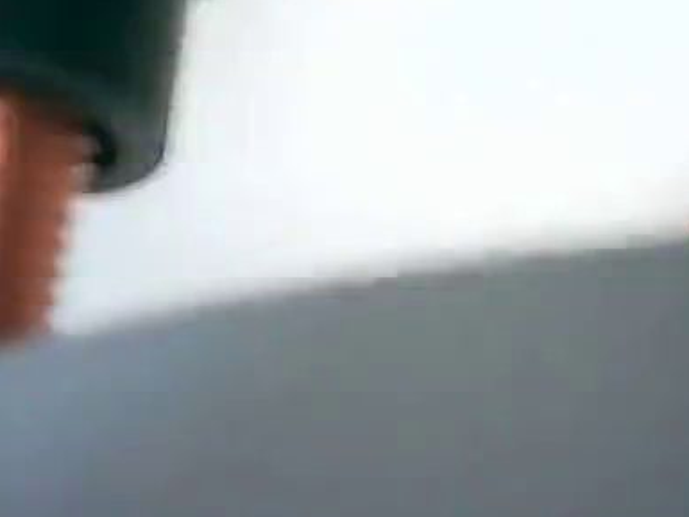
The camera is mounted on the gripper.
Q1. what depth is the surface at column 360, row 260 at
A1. 27.2 cm

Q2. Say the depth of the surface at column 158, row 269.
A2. 28.4 cm

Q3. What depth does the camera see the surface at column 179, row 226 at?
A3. 29.2 cm

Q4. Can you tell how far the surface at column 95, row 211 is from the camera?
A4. 30.0 cm

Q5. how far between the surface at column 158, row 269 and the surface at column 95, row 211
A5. 3.6 cm

